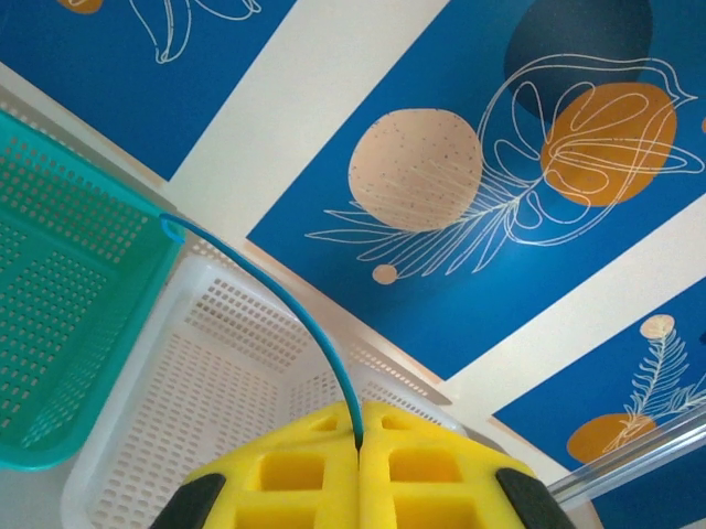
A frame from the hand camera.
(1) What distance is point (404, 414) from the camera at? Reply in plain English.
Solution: Close to 83 mm.
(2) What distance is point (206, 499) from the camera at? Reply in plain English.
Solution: Close to 60 mm.
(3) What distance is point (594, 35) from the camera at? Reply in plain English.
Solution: Close to 479 mm.
